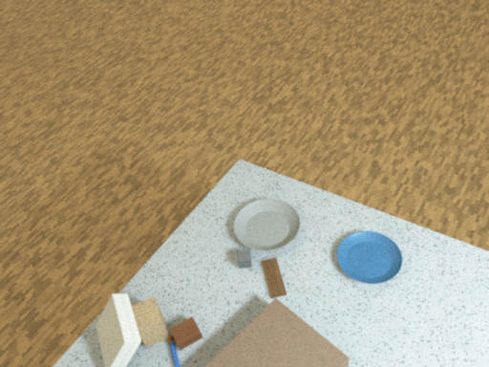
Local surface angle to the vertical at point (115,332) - 38 deg
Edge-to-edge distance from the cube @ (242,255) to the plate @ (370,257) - 187 mm
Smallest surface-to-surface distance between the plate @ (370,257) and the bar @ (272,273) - 125 mm
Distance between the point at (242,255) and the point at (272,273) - 78 mm
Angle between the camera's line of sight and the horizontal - 45 deg
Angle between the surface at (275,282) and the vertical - 90 deg
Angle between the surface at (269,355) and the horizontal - 0 deg
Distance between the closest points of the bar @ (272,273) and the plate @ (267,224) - 18 mm
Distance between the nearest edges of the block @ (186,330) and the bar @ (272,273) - 160 mm
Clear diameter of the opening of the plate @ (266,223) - 154 mm
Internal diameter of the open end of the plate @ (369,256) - 134 mm
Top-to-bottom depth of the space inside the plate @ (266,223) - 17 mm
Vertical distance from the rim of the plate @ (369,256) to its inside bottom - 11 mm
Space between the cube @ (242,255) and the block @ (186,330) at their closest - 154 mm
